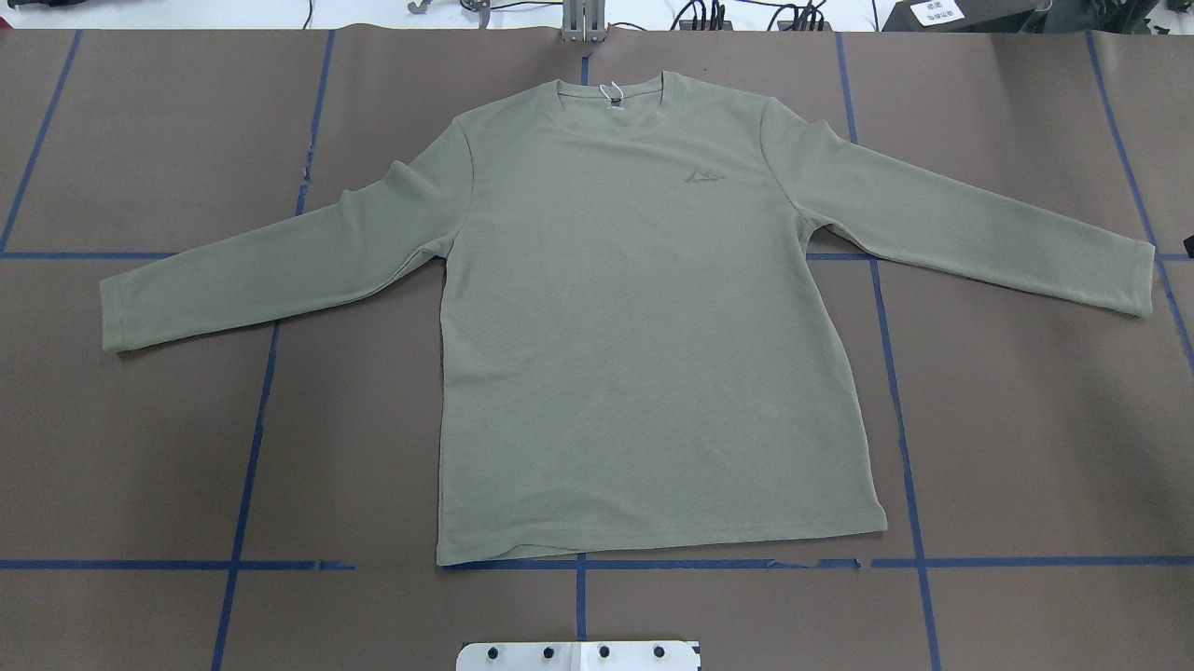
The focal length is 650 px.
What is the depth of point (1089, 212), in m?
0.934
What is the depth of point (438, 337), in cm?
84.7
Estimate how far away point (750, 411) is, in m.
0.821
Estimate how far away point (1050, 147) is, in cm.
97.5
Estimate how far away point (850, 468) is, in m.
0.794
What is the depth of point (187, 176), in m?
0.937
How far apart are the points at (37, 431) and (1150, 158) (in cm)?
156.5
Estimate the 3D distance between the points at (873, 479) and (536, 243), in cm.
52.8
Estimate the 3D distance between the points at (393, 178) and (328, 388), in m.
0.311
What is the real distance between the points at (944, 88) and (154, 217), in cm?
118.0
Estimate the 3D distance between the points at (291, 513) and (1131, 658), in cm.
97.3
